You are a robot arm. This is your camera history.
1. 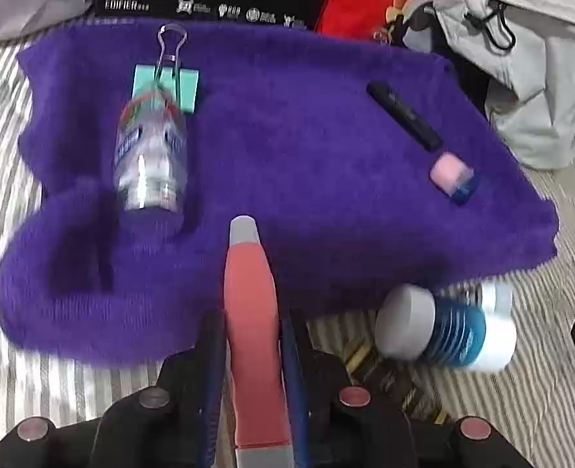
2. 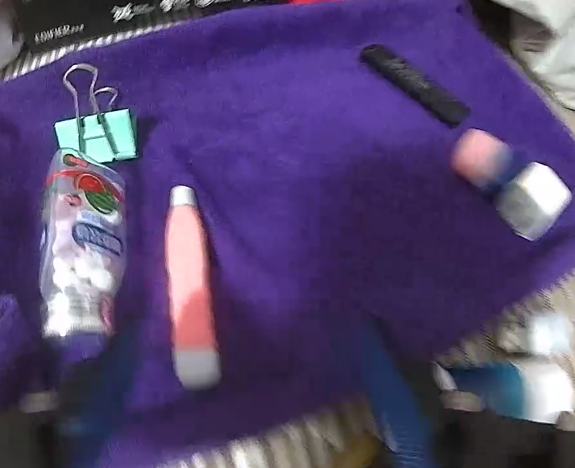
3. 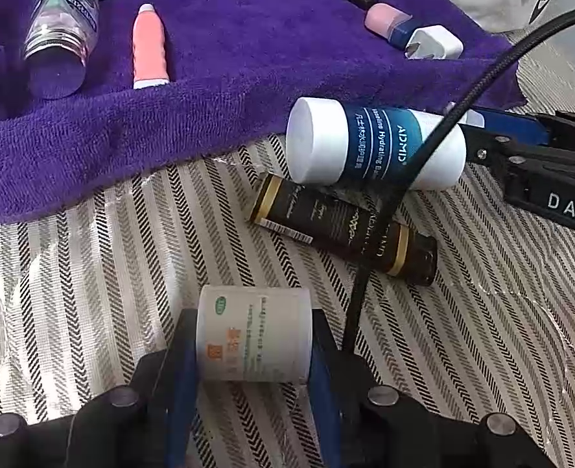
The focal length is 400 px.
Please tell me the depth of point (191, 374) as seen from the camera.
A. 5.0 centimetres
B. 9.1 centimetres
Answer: B
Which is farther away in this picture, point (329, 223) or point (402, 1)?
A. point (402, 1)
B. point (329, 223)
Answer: A
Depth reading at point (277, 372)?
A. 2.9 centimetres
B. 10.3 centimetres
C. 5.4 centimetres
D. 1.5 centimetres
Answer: B
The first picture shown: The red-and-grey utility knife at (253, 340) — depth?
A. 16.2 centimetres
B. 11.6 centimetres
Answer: B
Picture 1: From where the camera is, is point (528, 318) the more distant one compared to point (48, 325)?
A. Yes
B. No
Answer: A
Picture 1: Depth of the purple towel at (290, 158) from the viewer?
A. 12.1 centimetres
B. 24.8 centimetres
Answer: B
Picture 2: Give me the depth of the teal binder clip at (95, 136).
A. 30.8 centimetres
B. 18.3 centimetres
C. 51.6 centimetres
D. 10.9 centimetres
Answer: B
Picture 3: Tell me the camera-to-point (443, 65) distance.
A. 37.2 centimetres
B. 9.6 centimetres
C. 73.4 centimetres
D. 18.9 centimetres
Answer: D
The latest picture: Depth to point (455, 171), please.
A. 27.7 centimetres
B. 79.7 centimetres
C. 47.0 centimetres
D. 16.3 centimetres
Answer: D
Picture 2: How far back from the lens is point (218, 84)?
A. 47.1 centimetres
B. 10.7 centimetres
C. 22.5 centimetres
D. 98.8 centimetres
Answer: C
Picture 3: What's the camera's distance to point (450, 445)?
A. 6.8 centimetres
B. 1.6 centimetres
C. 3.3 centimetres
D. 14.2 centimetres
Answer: A
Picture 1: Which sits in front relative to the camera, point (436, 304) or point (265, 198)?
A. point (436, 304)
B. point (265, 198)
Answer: A
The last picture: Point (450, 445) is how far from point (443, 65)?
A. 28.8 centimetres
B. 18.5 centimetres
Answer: B
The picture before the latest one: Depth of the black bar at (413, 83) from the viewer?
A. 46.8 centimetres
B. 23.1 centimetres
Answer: B
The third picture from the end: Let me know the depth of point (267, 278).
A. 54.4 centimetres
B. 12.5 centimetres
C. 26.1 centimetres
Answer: B
